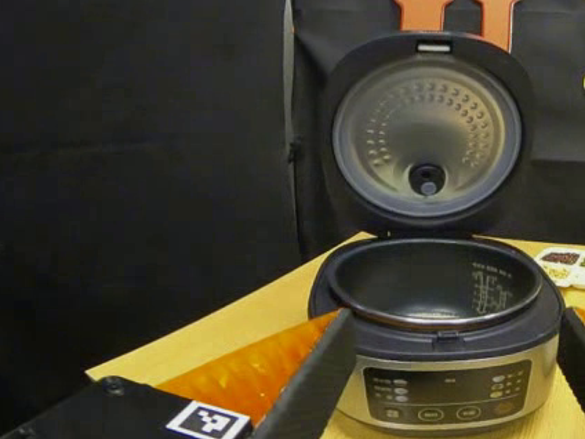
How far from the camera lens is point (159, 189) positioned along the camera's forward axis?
983mm

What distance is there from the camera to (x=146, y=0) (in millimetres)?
815

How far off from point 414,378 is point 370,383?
3.5cm

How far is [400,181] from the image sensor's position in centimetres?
46.5

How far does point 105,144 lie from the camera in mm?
875

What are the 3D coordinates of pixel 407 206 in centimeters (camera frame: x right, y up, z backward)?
(12.5, 1.6, -46.8)

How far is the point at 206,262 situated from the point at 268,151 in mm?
359

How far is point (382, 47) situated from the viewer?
0.37 meters

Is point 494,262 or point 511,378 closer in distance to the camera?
point 511,378

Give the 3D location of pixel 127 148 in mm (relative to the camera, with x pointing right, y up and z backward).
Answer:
(-370, 145, -910)

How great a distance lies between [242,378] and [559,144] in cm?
89.8

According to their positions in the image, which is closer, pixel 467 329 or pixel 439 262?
pixel 467 329

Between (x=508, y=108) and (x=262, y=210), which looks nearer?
(x=508, y=108)

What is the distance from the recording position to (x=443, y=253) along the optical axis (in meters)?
0.46

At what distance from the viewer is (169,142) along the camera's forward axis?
967 millimetres

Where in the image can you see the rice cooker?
(439,356)

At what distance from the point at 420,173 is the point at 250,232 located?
0.76 m

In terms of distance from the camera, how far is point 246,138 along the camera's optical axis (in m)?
1.08
